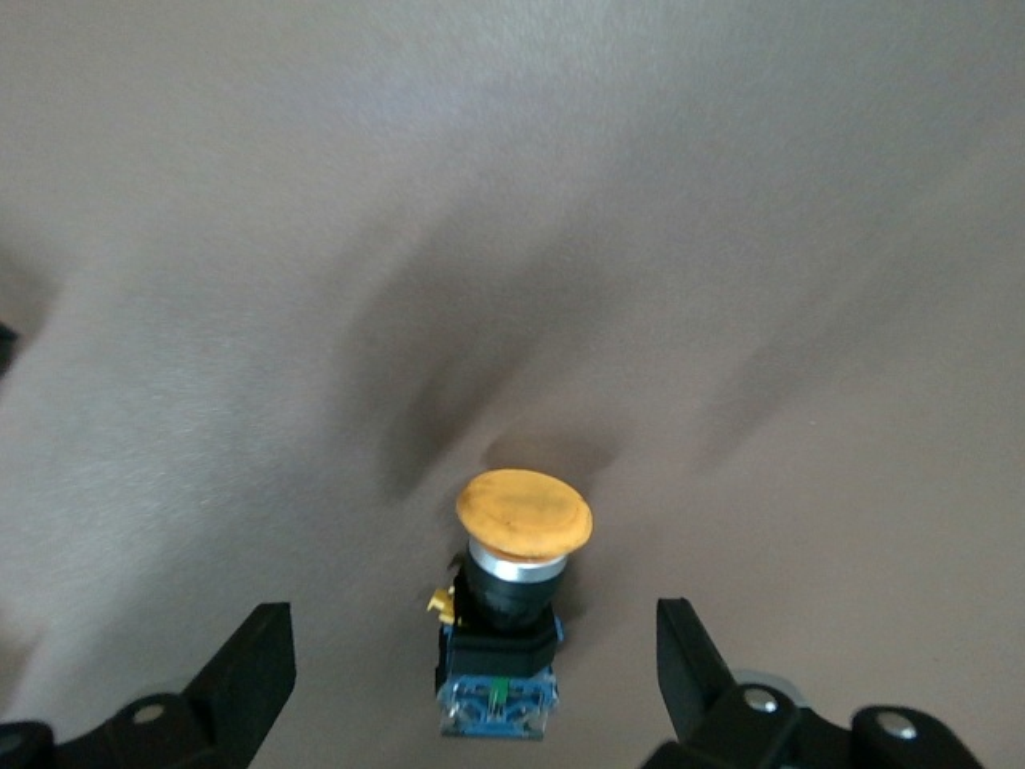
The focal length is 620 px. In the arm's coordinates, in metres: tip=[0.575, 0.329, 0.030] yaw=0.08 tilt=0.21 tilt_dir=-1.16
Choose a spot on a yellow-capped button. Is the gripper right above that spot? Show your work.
Yellow-capped button: pixel (529, 516)
Going straight down, the gripper lands at: (474, 582)
Gap right in the image ≈ 0.015 m
Gap up in the image ≈ 0.022 m
Image right, in the arm's axes = (cos(yaw), sin(yaw)) = (cos(0.08), sin(0.08)) = (0.997, 0.080)
Image up, in the arm's axes = (-sin(yaw), cos(yaw)) = (-0.080, 0.997)
Move = gap right × image right + gap up × image up = 0.015 × (0.997, 0.080) + 0.022 × (-0.080, 0.997) = (0.013, 0.023) m
Target = tip + move = (0.575, 0.329) + (0.013, 0.023) = (0.588, 0.352) m
Distance to move = √(0.013² + 0.023²) = 0.026 m
Lined up (within 0.02 m)? 0.026 ≥ 0.02, so no
